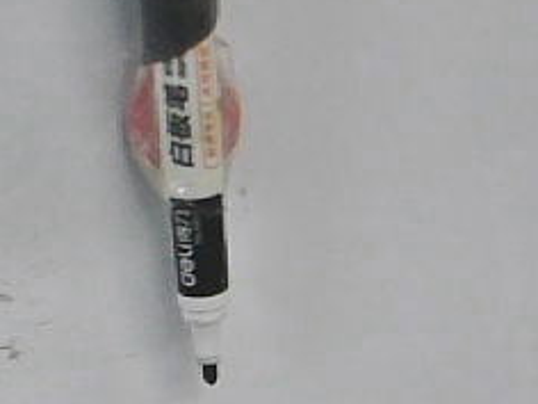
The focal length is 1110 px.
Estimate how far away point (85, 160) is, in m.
0.302
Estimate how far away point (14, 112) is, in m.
0.294
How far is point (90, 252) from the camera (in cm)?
31.4
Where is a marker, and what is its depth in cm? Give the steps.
Position in the image: (183, 115)
Endpoints: (126, 121), (238, 120)
Size in pixels = sqrt((238 - 126)**2 + (121 - 120)**2) = 112 px
Real size ~ 2.9 cm
Distance from the camera = focal length * real size / size in pixels = 1110 * 2.9 / 112 = 28.7 cm
